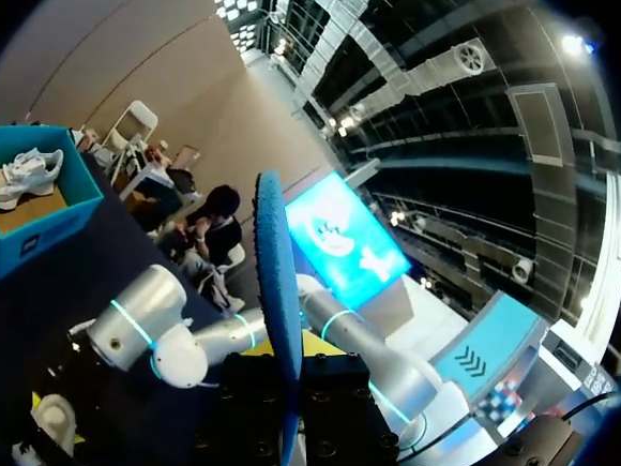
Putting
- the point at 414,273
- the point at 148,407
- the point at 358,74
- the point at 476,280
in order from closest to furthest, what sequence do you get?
the point at 148,407
the point at 358,74
the point at 476,280
the point at 414,273

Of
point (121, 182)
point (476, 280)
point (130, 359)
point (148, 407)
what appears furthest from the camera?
point (476, 280)

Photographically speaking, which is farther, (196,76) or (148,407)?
(196,76)

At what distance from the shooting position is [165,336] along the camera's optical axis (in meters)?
0.290

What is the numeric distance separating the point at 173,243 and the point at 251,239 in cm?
80.2

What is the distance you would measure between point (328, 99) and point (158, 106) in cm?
588.5

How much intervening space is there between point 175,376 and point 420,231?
23.782 ft

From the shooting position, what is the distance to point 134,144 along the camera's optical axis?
1.214m

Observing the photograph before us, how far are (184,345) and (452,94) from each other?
5.244 metres

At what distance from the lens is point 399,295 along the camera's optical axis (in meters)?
2.455

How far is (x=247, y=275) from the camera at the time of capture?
2054 mm

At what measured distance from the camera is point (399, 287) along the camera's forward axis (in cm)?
240.9

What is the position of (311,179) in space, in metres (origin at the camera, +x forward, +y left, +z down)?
(2.126, -0.008, -0.511)

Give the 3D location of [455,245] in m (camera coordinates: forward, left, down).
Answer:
(5.576, -4.197, 0.314)

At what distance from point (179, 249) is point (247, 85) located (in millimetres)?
1812

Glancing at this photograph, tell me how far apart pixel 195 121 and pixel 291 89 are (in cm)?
581.4

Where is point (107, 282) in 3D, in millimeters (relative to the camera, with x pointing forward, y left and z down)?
(422, 550, 127)

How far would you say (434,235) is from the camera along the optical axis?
610.8 centimetres

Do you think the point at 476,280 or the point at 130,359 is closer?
the point at 130,359

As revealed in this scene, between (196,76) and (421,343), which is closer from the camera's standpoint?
(196,76)

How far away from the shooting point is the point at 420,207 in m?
6.120

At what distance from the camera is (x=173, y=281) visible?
1.049 feet

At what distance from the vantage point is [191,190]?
1.708 metres
